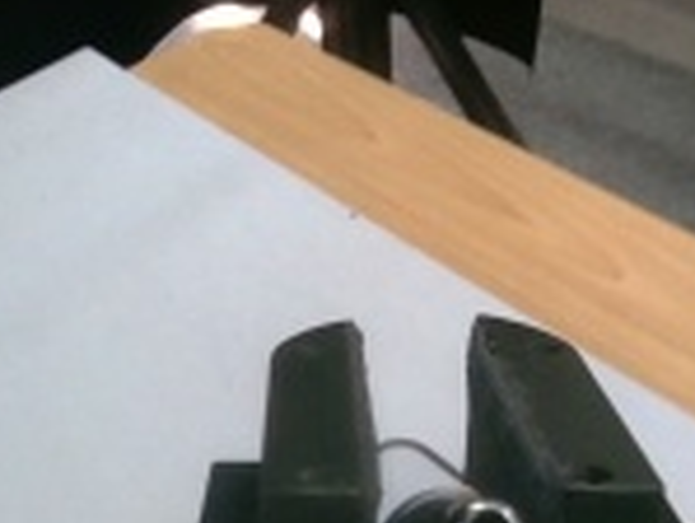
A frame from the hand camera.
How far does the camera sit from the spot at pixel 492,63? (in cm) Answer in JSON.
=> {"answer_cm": 171.3}
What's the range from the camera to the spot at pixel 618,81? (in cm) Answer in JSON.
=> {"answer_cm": 166.1}
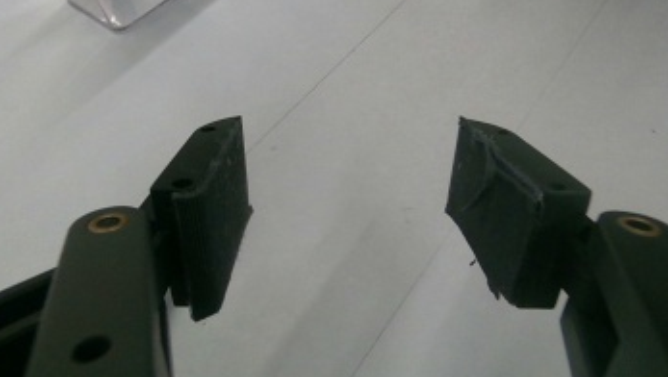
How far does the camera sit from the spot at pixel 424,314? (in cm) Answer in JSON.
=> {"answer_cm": 15.0}
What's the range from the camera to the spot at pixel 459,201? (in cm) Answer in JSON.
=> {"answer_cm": 11.6}
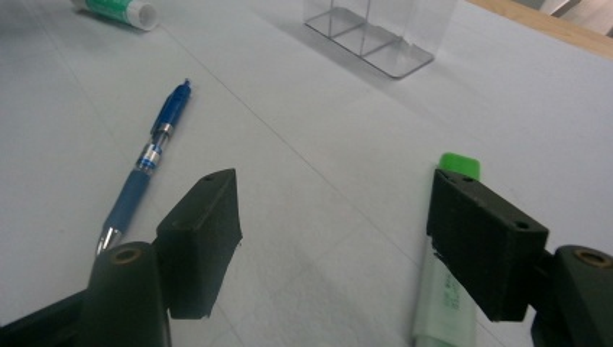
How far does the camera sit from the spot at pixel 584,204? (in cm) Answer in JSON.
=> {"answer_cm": 19.4}
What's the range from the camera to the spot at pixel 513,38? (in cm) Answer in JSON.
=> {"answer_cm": 31.4}
